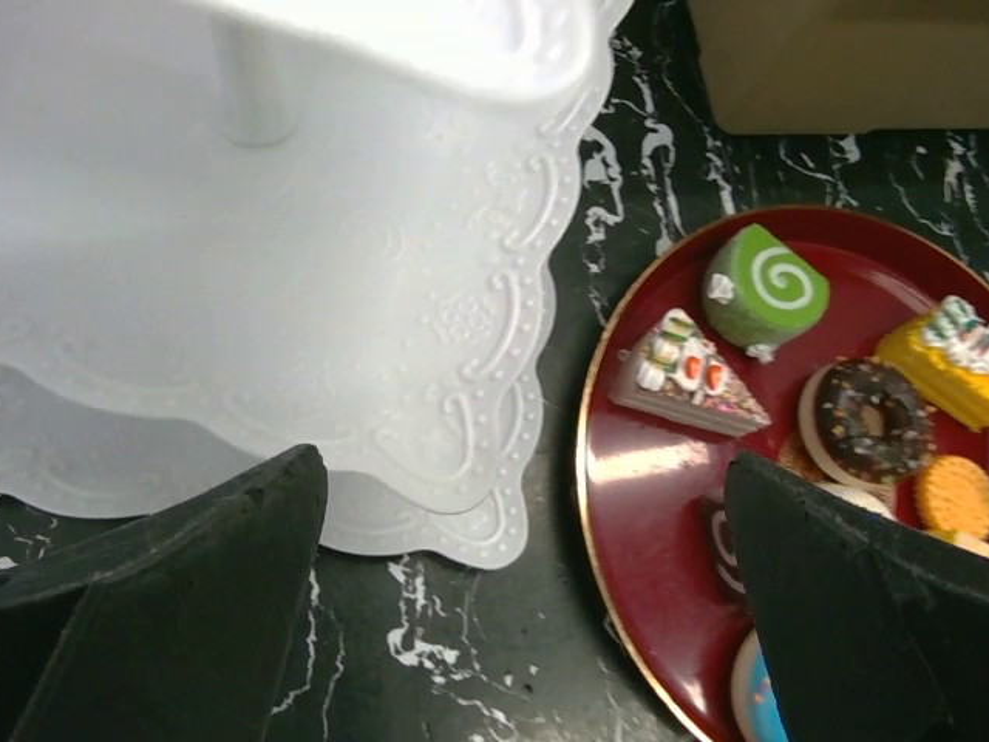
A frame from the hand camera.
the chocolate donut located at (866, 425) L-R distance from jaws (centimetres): 16.9 to the right
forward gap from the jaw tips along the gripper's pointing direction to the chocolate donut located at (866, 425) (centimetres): 11.2
